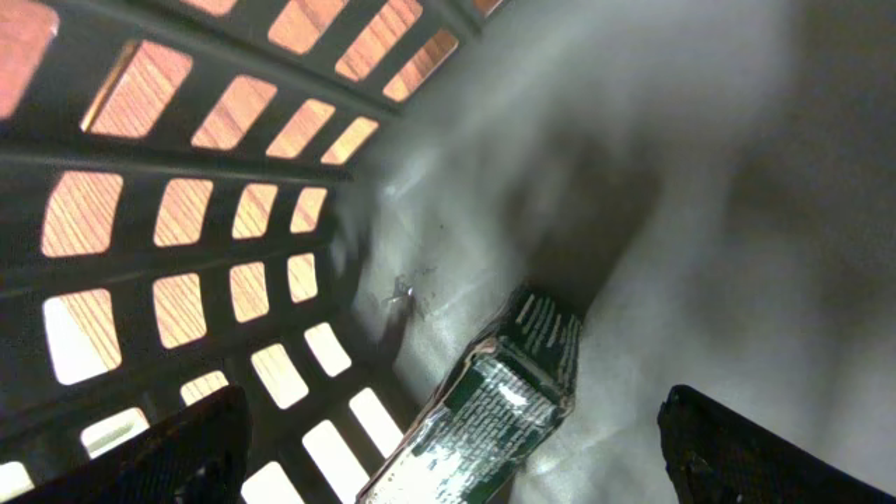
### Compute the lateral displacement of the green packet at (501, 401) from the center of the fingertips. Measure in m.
0.012 meters to the right.

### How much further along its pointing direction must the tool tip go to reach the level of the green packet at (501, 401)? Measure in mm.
Roughly 6 millimeters.

